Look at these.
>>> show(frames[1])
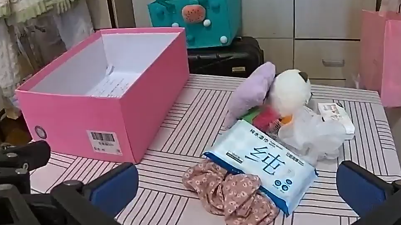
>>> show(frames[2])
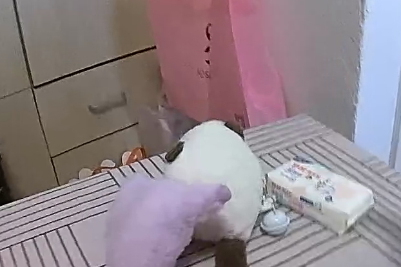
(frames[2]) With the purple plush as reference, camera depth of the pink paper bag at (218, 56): farther.
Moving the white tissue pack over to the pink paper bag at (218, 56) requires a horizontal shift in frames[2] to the left.
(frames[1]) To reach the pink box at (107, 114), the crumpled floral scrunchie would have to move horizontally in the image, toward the left.
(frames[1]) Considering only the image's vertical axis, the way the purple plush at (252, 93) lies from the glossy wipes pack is up.
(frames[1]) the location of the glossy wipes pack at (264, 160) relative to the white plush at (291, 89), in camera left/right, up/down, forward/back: 5 centimetres left, 9 centimetres down and 11 centimetres back
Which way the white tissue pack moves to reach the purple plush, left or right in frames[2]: left.
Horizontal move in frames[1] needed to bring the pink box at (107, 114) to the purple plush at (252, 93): right.
